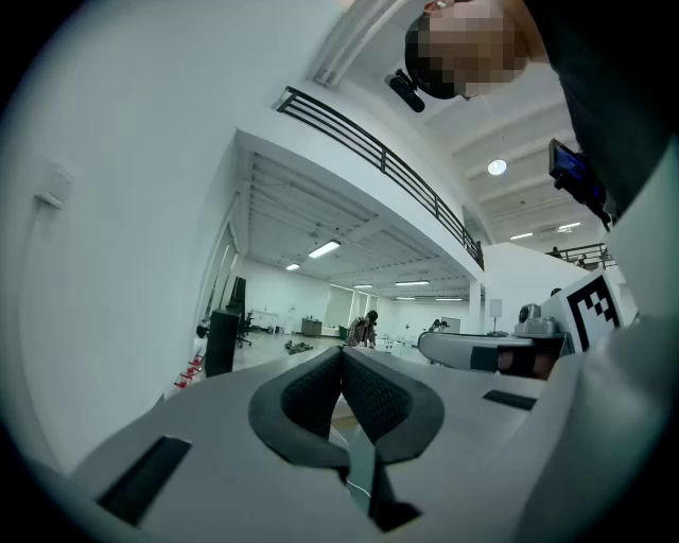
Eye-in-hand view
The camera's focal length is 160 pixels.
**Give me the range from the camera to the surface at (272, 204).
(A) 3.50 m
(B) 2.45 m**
B

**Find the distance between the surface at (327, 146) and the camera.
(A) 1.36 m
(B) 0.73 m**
A

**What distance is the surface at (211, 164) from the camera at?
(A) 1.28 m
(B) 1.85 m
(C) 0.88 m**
C

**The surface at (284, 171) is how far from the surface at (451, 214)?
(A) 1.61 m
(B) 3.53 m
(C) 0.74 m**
B

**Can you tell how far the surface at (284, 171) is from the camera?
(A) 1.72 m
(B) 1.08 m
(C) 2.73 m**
A

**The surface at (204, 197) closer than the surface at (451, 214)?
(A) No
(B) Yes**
B

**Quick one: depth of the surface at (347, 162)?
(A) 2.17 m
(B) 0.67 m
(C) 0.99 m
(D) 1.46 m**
D

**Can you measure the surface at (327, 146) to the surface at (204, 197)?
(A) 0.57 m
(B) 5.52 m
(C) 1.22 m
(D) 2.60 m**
C

